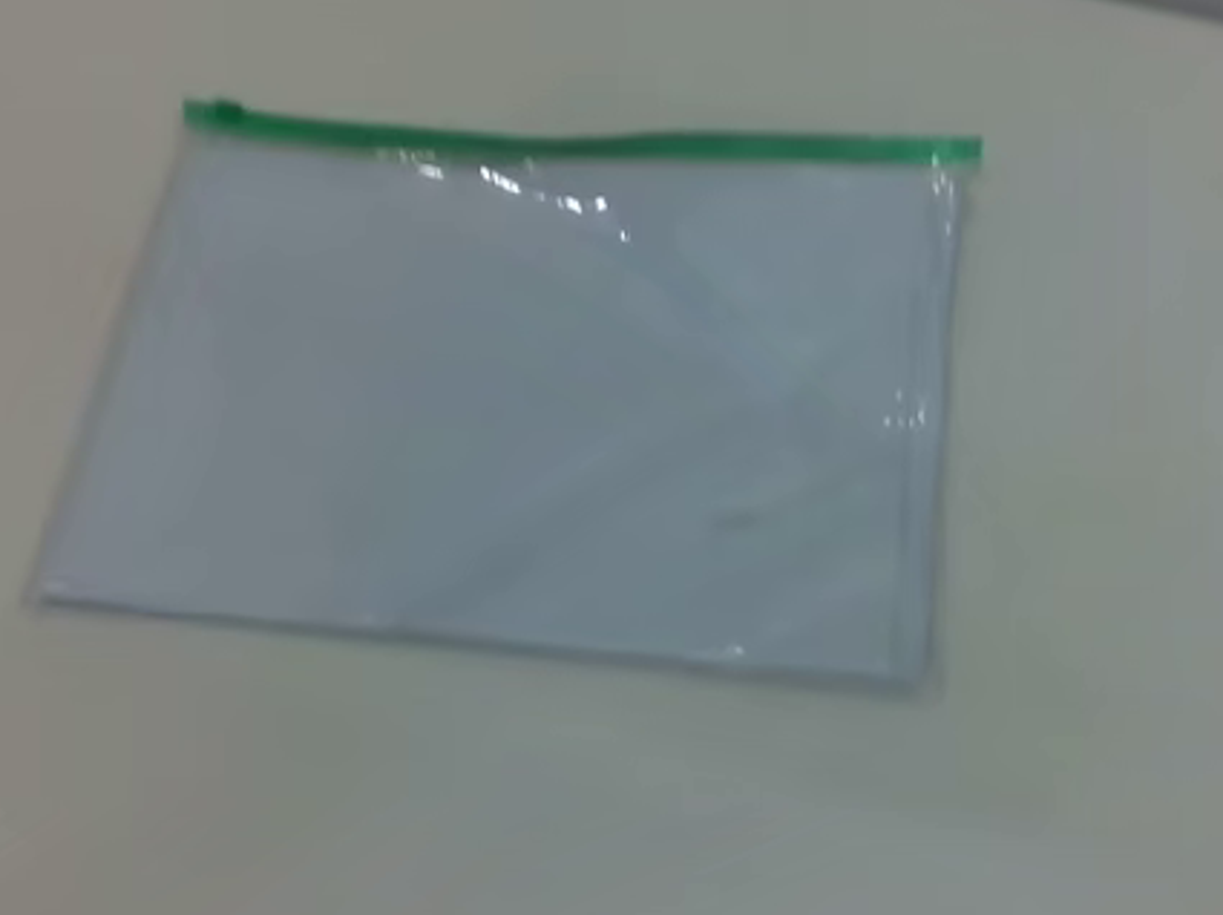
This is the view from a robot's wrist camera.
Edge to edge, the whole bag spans 0.32 m.
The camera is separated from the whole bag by 0.66 m.
